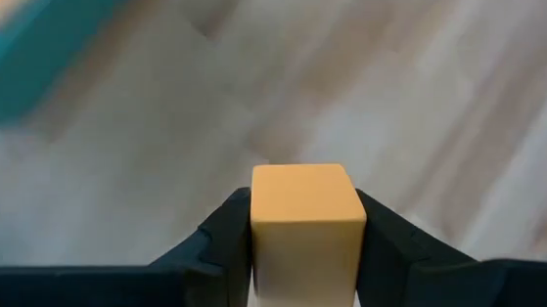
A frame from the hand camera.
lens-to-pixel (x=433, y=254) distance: 66 millimetres
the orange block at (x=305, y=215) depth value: 78 millimetres
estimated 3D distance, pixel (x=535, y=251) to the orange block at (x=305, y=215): 240 millimetres
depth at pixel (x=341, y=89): 212 millimetres
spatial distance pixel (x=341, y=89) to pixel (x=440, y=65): 74 millimetres
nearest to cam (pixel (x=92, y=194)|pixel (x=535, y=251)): pixel (x=92, y=194)
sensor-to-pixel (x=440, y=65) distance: 220 millimetres
